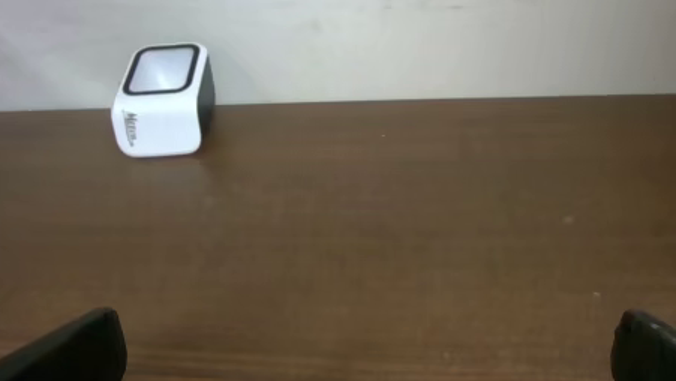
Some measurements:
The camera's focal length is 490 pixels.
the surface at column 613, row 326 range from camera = 300 millimeters
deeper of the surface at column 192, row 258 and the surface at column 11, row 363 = the surface at column 192, row 258
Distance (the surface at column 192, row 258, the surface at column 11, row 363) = 320 millimeters
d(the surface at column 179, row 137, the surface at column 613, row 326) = 427 millimeters
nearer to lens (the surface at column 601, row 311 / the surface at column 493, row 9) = the surface at column 601, row 311
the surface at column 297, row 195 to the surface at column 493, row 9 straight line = 324 millimeters
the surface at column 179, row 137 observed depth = 518 millimeters
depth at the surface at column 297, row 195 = 450 millimeters
